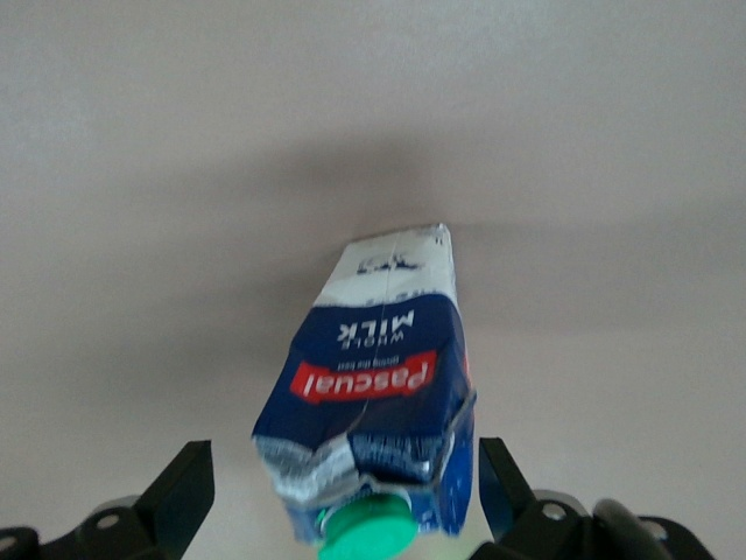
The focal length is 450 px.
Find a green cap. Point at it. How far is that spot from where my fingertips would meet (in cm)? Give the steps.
Where the fingertips would meet: at (346, 446), depth: about 16.4 cm
Green cap: at (374, 527), depth: about 14.8 cm
Forward = object depth - fingertip depth = 14.8 - 16.4 = -1.6 cm
Right of the fingertips: about 1.0 cm
Down from the fingertips: about 2.1 cm
Straight-line distance = sqrt(forward^2 + right^2 + down^2) = sqrt((-1.6)^2 + 1.0^2 + 2.1^2) = 2.8 cm
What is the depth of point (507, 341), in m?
0.347
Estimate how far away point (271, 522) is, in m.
0.454
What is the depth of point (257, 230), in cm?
32.5
